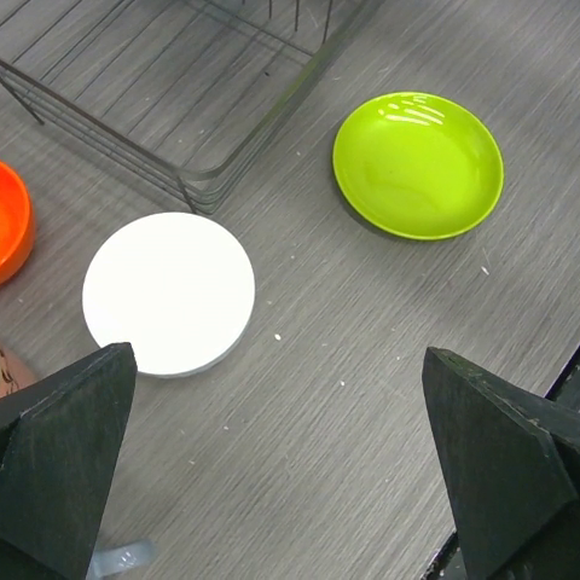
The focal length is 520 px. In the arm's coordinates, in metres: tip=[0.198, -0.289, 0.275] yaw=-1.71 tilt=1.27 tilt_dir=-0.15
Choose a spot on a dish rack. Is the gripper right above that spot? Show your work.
Dish rack: pixel (170, 79)
Where the gripper would land: (267, 451)
Offset right in the image ≈ -0.096 m
Offset up in the image ≈ 0.340 m
Image right, in the arm's axes = (cos(yaw), sin(yaw)) = (cos(-1.71), sin(-1.71)) = (-0.139, -0.990)
Image up, in the arm's axes = (-sin(yaw), cos(yaw)) = (0.990, -0.139)
Move = offset right * image right + offset up * image up = -0.096 * (-0.139, -0.990) + 0.340 * (0.990, -0.139) = (0.350, 0.048) m
New position = tip + move = (0.198, -0.289) + (0.350, 0.048) = (0.548, -0.241) m
Distance to move = sqrt(0.350^2 + 0.048^2) = 0.353 m
Lined up (within 0.02 m)? 0.353 >= 0.02, so no
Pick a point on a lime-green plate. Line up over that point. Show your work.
Lime-green plate: pixel (416, 151)
Where the gripper would land: (267, 451)
Offset right in the image ≈ 0.134 m
Offset up in the image ≈ 0.262 m
Image right, in the arm's axes = (cos(yaw), sin(yaw)) = (cos(-1.71), sin(-1.71)) = (-0.139, -0.990)
Image up, in the arm's axes = (-sin(yaw), cos(yaw)) = (0.990, -0.139)
Move = offset right * image right + offset up * image up = 0.134 * (-0.139, -0.990) + 0.262 * (0.990, -0.139) = (0.241, -0.169) m
New position = tip + move = (0.198, -0.289) + (0.241, -0.169) = (0.439, -0.458) m
Distance to move = sqrt(0.241^2 + (-0.169)^2) = 0.294 m
Lined up to begin with (within 0.02 m)? 0.294 >= 0.02, so no
